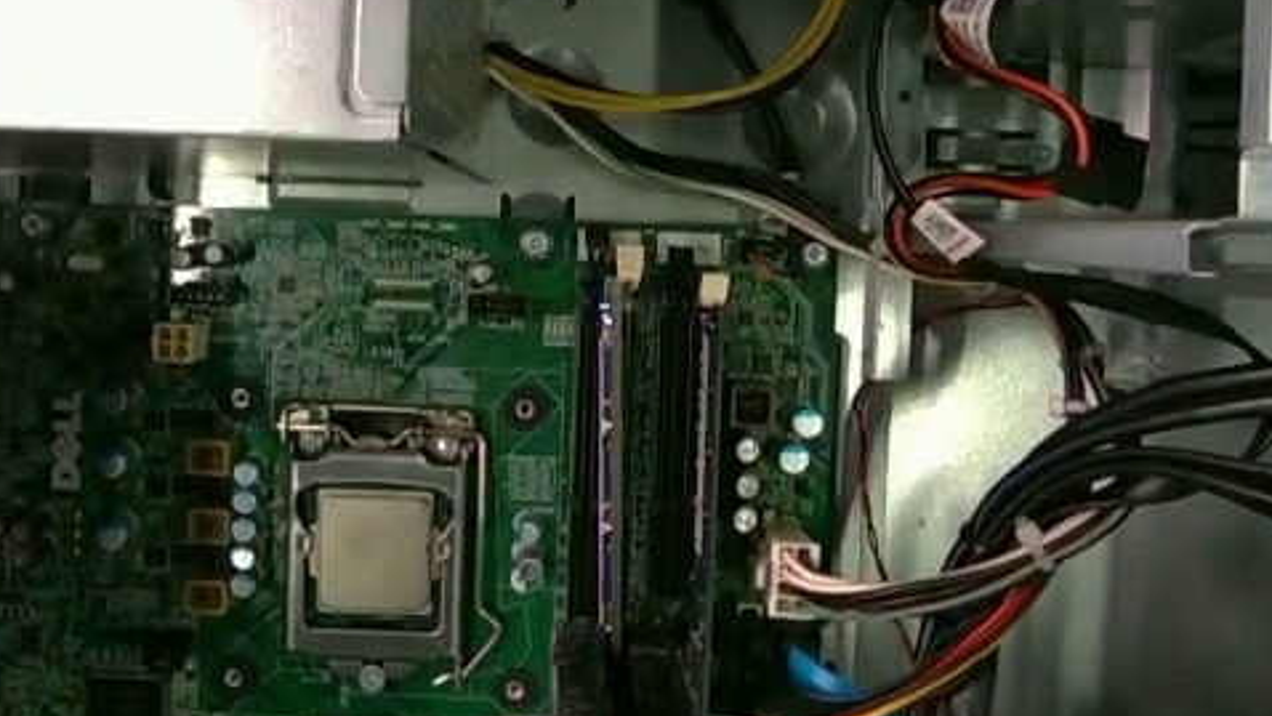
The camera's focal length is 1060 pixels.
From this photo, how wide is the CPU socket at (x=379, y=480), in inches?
1.8 in
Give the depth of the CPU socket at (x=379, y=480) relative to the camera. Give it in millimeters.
272 mm
